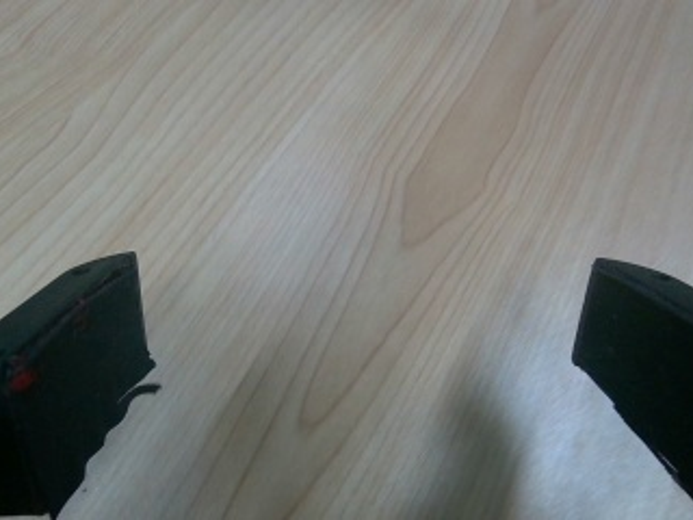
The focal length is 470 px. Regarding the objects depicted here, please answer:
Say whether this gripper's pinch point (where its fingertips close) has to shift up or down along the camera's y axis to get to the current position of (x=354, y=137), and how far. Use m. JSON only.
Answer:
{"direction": "up", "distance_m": 0.049}

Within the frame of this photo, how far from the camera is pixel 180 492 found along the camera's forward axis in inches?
4.19

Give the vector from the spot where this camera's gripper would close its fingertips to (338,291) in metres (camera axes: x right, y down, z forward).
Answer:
(-0.004, 0.001, 0.019)

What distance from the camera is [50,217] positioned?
0.143 metres

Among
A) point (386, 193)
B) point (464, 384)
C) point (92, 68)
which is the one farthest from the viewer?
point (92, 68)

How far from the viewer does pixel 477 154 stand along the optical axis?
0.158 metres

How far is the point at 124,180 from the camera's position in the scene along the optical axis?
151 millimetres

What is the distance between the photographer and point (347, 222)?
144 mm

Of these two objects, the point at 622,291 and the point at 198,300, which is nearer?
the point at 622,291

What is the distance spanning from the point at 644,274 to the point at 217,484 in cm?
9.8

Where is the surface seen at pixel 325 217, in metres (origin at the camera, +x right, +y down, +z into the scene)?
(-0.007, -0.013, 0.145)

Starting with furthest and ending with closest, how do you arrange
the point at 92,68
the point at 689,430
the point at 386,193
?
1. the point at 92,68
2. the point at 386,193
3. the point at 689,430

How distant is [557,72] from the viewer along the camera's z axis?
0.178m

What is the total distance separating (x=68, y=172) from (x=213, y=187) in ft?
0.167

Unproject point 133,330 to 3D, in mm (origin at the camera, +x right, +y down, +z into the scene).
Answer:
(-36, 12, 77)

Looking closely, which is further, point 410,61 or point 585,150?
point 410,61

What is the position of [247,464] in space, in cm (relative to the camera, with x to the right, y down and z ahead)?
(-2.3, 4.9, 11.0)

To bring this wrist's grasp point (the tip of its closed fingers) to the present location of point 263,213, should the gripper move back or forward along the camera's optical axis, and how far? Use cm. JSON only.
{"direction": "forward", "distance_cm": 3.1}

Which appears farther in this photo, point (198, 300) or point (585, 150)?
point (585, 150)

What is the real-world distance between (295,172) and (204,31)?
85 millimetres

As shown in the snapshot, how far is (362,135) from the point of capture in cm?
16.1

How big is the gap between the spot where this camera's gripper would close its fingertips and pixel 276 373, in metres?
0.031

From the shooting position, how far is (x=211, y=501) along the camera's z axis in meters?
0.106

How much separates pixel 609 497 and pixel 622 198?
0.287 feet

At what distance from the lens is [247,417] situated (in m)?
0.115

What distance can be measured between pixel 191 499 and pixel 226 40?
165mm
